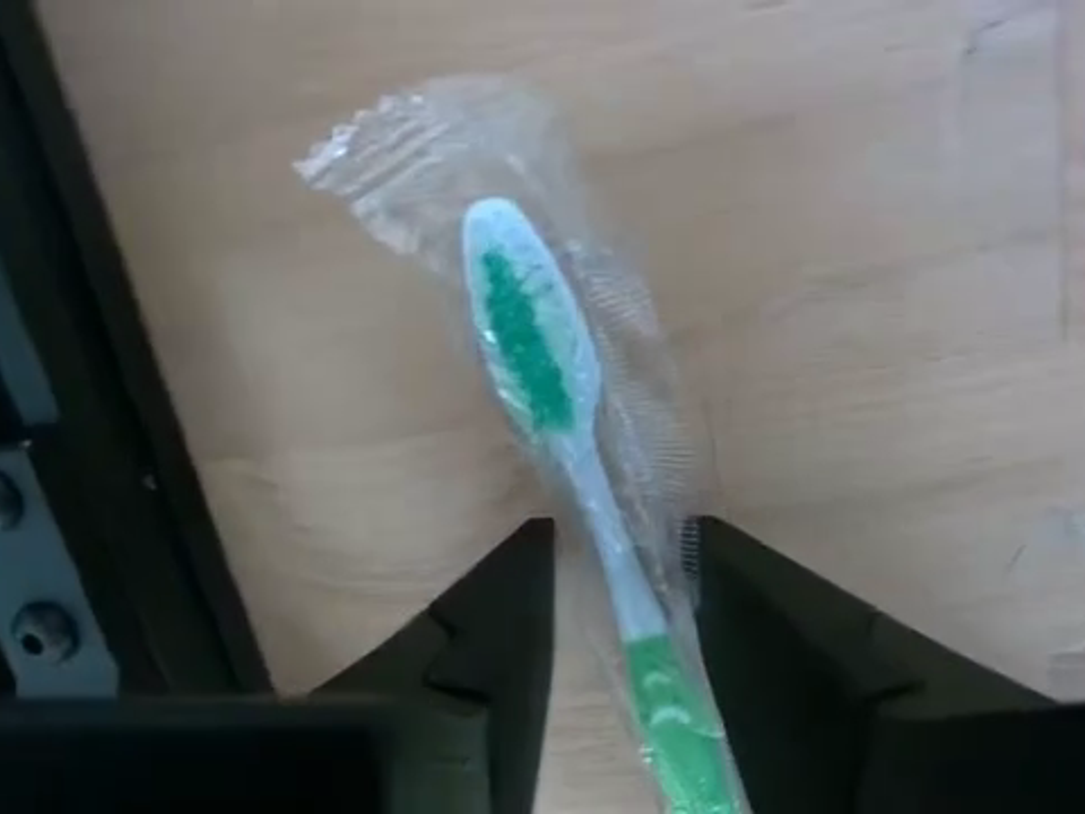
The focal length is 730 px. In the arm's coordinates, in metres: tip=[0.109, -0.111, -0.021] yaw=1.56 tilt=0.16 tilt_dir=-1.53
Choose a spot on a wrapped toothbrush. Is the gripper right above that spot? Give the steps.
Wrapped toothbrush: at (584, 512)
Going straight down, the gripper lands at: (622, 542)
Gap right in the picture ≈ -0.005 m
Gap up in the picture ≈ 0.009 m
Picture right, in the arm's axes = (cos(yaw), sin(yaw)) = (cos(1.56), sin(1.56)) = (0.011, 1.000)
Picture up, in the arm's axes = (-sin(yaw), cos(yaw)) = (-1.000, 0.011)
Move = gap right × picture right + gap up × picture up = -0.005 × (0.011, 1.000) + 0.009 × (-1.000, 0.011) = (-0.009, -0.005) m
Goal = tip + move = (0.109, -0.111) + (-0.009, -0.005) = (0.100, -0.116) m
Distance to move = √((-0.009)² + (-0.005)²) = 0.010 m
Lined up (within 0.02 m)? 0.010 < 0.02, so yes
